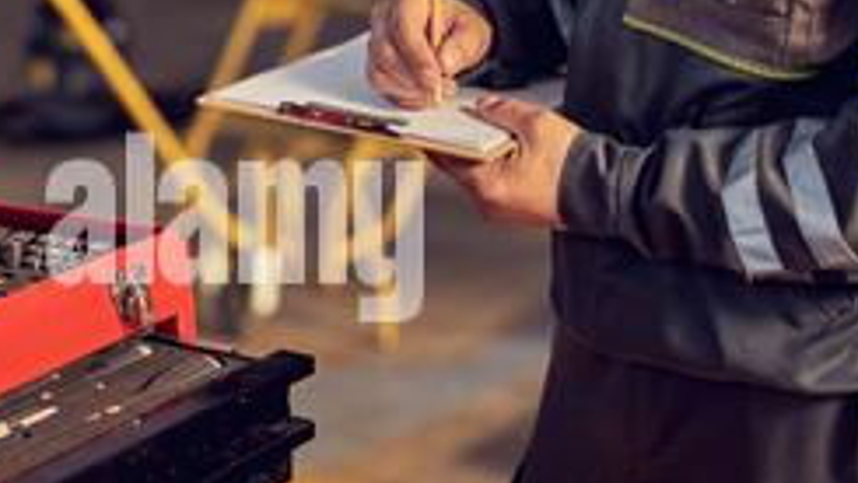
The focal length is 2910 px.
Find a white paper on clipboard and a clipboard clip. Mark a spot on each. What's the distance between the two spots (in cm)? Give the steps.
White paper on clipboard: pixel (358, 99), depth ≈ 241.6 cm
Clipboard clip: pixel (341, 117), depth ≈ 234.8 cm
Gap in the image plane ≈ 2.5 cm
Depth gap = 241.6 − 234.8 = 6.8 cm
Straight-line distance = √(gap in the image plane² + depth gap²) = √(2.5² + 6.8²) = 7.2 cm
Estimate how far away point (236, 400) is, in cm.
212.6
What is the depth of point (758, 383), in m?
2.27
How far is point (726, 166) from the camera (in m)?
2.23
